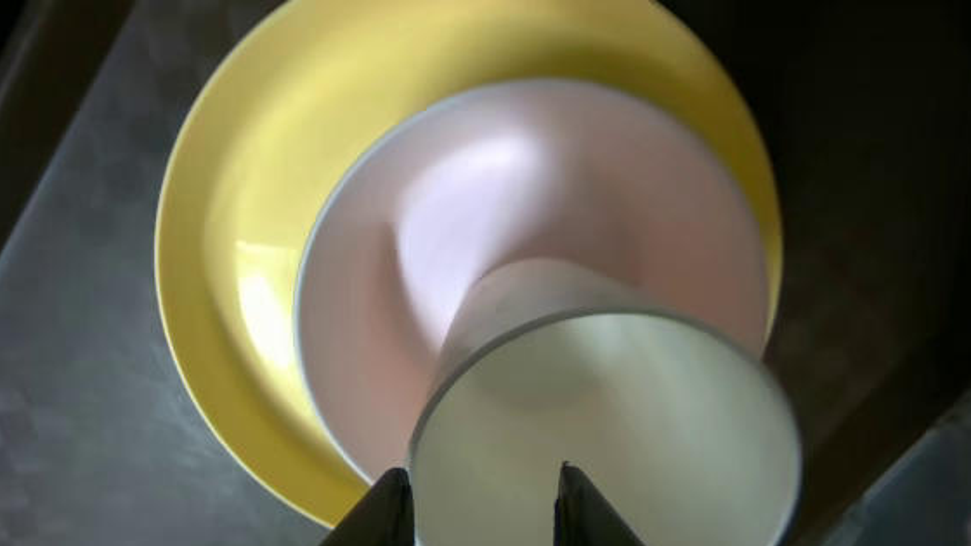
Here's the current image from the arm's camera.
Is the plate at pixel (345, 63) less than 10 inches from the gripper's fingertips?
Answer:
Yes.
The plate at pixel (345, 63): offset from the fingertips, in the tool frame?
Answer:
Left 1.5 inches, up 2.7 inches and forward 4.0 inches.
